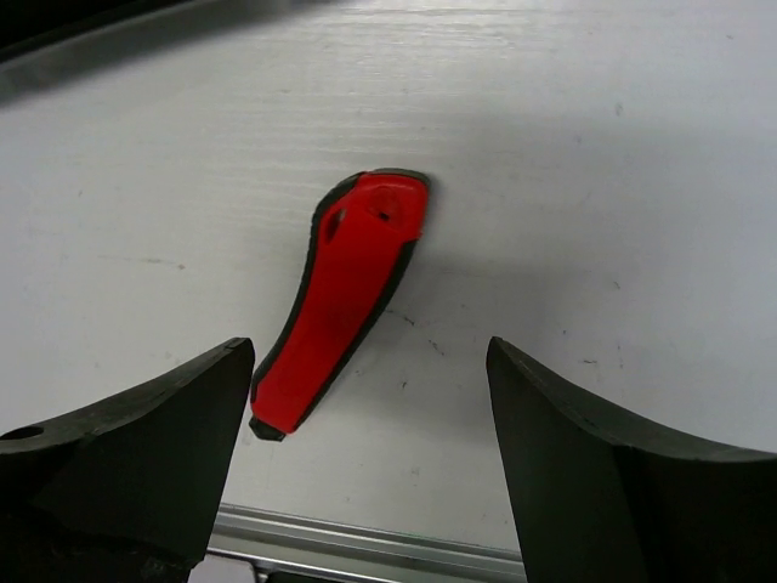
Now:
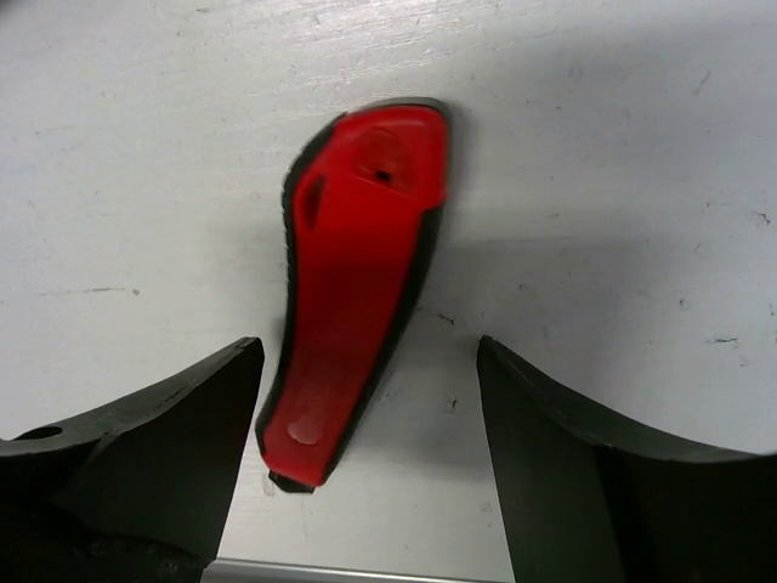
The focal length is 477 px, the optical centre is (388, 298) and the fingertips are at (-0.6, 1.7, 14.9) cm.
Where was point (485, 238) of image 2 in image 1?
[441, 267]
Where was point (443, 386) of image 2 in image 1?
[398, 370]
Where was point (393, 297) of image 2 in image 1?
[375, 298]
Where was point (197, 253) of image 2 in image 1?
[238, 246]
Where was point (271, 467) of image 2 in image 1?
[258, 414]
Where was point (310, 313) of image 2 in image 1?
[318, 301]
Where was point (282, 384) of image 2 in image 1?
[284, 349]
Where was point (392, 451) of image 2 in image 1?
[351, 416]
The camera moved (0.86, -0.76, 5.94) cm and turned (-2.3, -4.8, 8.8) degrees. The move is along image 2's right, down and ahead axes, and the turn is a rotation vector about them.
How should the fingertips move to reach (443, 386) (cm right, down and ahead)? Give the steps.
Match in image 1: (398, 370)
Lens distortion: small
Without the rotation = (398, 370) rotated by (2.3, 4.8, -8.8) degrees = (447, 346)
Shift in y = 346 - 386 = -40 px
Pixels from centre = 346 - 298 = 48 px
Depth = (focal length * move down - pixels from centre * move ahead) / shift = (477 * (-0.76) - 48 * 5.94) / (-40) = (-362.52 - 285.12) / (-40) = -647.64 / (-40) = 16.2 cm
Right of the camera = (x - centre x) * depth / focal length = (443 - 388) * 16.2 / 477 = 1.9 cm
Down from the camera = (y - centre y) * depth / focal length = (386 - 298) * 16.2 / 477 = 3.0 cm
Offset = (right, down, depth) - fingertips = (1.9, 3.0, 16.2) - (-0.6, 1.7, 14.9) = (2.5, 1.3, 1.3) cm
Would the fingertips close on that exact spot? no
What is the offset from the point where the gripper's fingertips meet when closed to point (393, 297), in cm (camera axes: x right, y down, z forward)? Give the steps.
Match in image 1: (375, 298)
Lens distortion: small
Without the rotation = (375, 298) rotated by (2.3, 4.8, -8.8) degrees = (414, 278)
Shift in x = 414 - 393 = 21 px
Pixels from centre = 414 - 388 = 26 px
Depth = (focal length * move right - pixels from centre * move ahead) / shift = (477 * 0.86 - 26 * 5.94) / 21 = (410.22 - 154.44) / 21 = 255.78 / 21 = 12.2 cm
Right of the camera = (x - centre x) * depth / focal length = (393 - 388) * 12.2 / 477 = 0.1 cm
Down from the camera = (y - centre y) * depth / focal length = (297 - 298) * 12.2 / 477 = 0.0 cm
Offset = (right, down, depth) - fingertips = (0.1, 0.0, 12.2) - (-0.6, 1.7, 14.9) = (0.7, -1.7, -2.7) cm
Would the fingertips close on that exact spot? no
